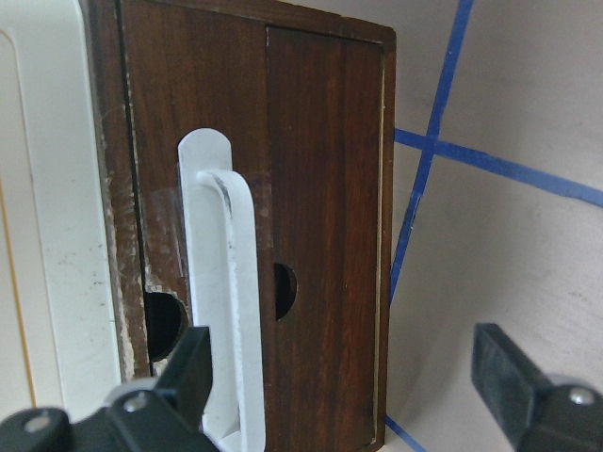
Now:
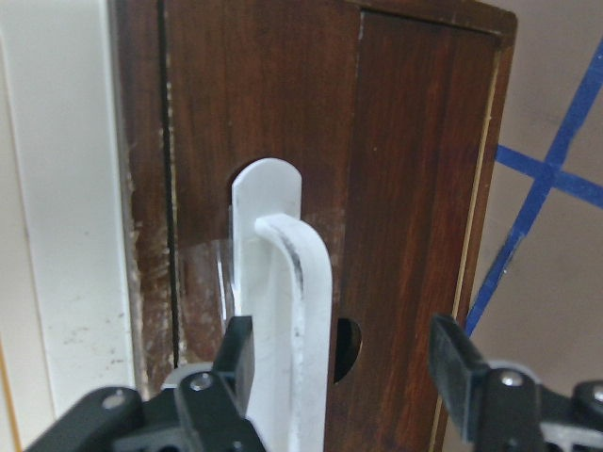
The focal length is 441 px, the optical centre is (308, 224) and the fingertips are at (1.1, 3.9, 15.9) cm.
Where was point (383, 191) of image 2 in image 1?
[301, 161]
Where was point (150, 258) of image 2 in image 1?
[120, 199]
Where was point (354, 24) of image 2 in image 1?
[262, 35]
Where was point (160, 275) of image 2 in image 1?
[128, 212]
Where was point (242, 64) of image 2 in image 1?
[179, 62]
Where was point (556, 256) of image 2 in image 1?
[444, 208]
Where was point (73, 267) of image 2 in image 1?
[64, 205]
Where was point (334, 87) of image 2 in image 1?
[250, 79]
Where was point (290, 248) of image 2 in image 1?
[220, 183]
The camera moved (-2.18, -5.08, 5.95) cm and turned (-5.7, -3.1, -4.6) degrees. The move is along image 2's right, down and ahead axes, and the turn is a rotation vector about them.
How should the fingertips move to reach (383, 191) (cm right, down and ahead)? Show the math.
Same point in image 1: (301, 161)
Lens distortion: small
Corrected for the turn = (301, 161) rotated by (5.7, 3.1, 4.6) degrees = (332, 116)
Parallax in y = 116 − 191 = -75 px
Pixels from centre = 116 − 224 = -108 px
Depth = (focal length × move down − pixels from centre × move ahead) ÷ parallax = (441 × (-5.08) − (-108) × 5.95) ÷ (-75) = (-2240.28 − (-642.6)) ÷ (-75) = -1597.68 ÷ (-75) = 21.3 cm
Right of the camera = (x − centre x) × depth ÷ focal length = (383 − 308) × 21.3 ÷ 441 = 3.6 cm
Down from the camera = (y − centre y) × depth ÷ focal length = (191 − 224) × 21.3 ÷ 441 = -1.6 cm
From the fingertips = (right, down, depth) − fingertips = (3.6, -1.6, 21.3) − (1.1, 3.9, 15.9) = (2.5, -5.5, 5.4) cm
Between the fingers? no
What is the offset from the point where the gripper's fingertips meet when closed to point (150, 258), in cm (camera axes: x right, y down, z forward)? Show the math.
Same point in image 1: (120, 199)
Lens distortion: small
Corrected for the turn = (120, 199) rotated by (5.7, 3.1, 4.6) degrees = (150, 142)
Parallax in y = 142 − 258 = -116 px
Pixels from centre = 142 − 224 = -82 px
Depth = (focal length × move down − pixels from centre × move ahead) ÷ parallax = (441 × (-5.08) − (-82) × 5.95) ÷ (-116) = (-2240.28 − (-487.9)) ÷ (-116) = -1752.38 ÷ (-116) = 15.1 cm
Right of the camera = (x − centre x) × depth ÷ focal length = (150 − 308) × 15.1 ÷ 441 = -5.4 cm
Down from the camera = (y − centre y) × depth ÷ focal length = (258 − 224) × 15.1 ÷ 441 = 1.2 cm
From the fingertips = (right, down, depth) − fingertips = (-5.4, 1.2, 15.1) − (1.1, 3.9, 15.9) = (-6.5, -2.7, -0.8) cm
Between the fingers? no
